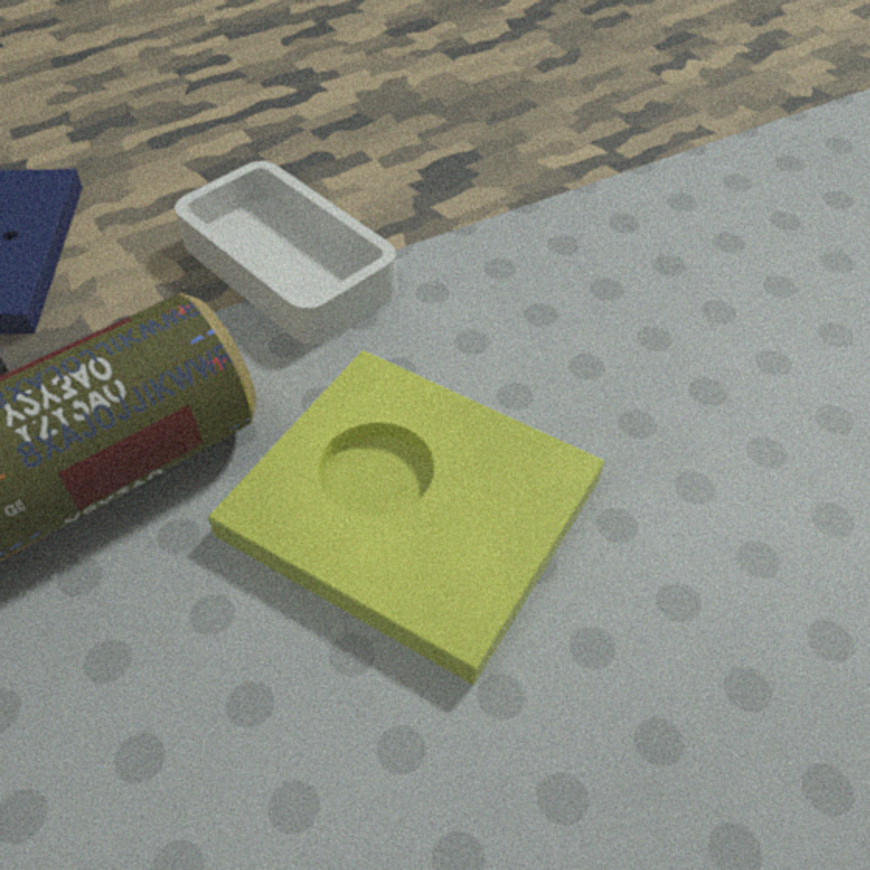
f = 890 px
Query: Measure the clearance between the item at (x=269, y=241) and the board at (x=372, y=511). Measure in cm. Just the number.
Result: 2.3
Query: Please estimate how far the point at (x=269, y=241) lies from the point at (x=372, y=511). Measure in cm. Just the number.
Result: 15.4
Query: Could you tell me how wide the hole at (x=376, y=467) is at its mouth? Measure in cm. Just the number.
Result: 4.1
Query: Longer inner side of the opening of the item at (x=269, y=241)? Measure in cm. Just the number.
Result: 8.6
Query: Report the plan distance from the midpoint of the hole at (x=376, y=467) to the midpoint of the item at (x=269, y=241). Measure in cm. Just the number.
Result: 12.9
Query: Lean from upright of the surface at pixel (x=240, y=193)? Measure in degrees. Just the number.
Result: 0
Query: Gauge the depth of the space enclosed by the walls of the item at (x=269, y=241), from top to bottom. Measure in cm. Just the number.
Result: 1.6
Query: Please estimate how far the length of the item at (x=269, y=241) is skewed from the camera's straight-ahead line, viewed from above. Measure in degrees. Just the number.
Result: 45
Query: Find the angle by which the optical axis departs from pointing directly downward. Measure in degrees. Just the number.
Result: 39
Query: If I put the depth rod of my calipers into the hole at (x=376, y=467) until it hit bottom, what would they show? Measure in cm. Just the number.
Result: 0.8
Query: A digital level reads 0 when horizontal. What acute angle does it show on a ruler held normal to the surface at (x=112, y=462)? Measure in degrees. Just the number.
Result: 13
